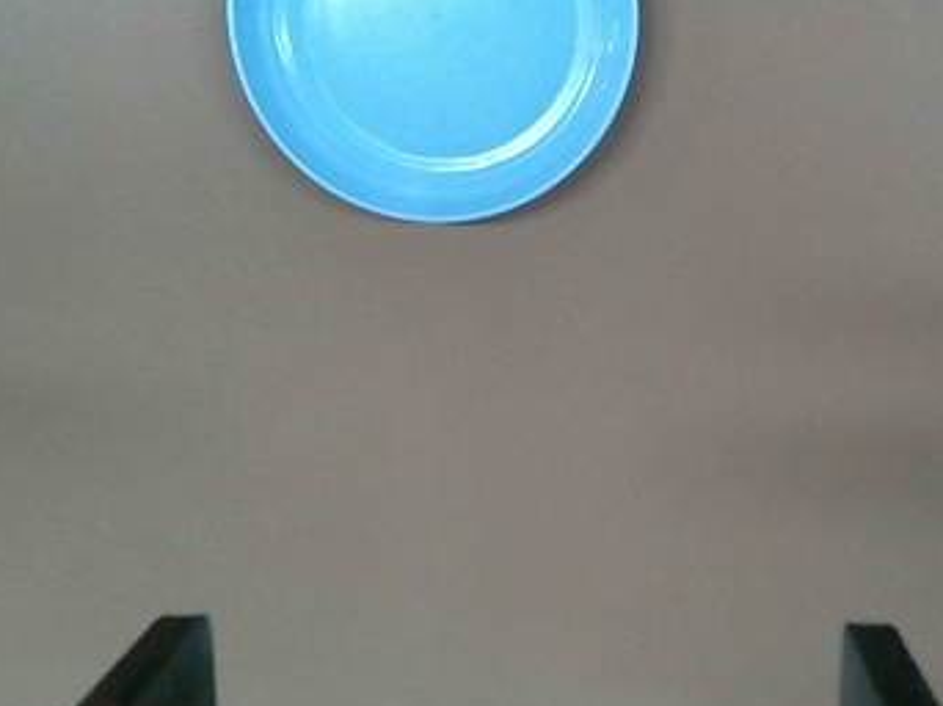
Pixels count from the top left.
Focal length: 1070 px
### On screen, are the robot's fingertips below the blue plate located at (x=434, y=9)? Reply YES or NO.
YES

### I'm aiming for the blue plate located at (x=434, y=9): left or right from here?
left

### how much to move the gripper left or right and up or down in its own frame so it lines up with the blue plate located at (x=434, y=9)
72 mm to the left, then 141 mm up

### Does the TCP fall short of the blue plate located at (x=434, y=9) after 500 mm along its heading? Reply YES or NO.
NO

